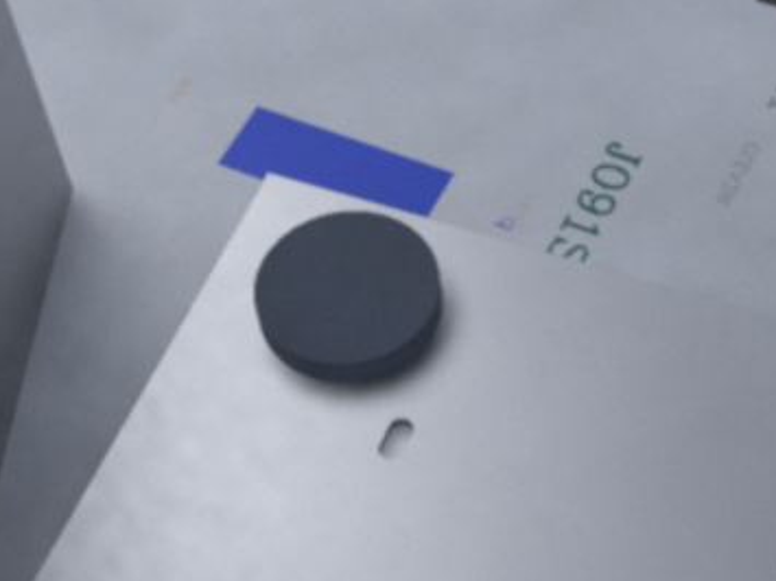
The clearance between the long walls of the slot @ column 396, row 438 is 6 millimetres.
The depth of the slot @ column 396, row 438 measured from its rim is 3 millimetres.
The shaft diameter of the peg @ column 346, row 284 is 49 millimetres.
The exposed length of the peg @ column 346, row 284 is 9 millimetres.
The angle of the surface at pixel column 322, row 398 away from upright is 90 degrees.
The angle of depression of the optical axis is 54 degrees.
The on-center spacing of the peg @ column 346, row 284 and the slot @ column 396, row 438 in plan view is 43 millimetres.
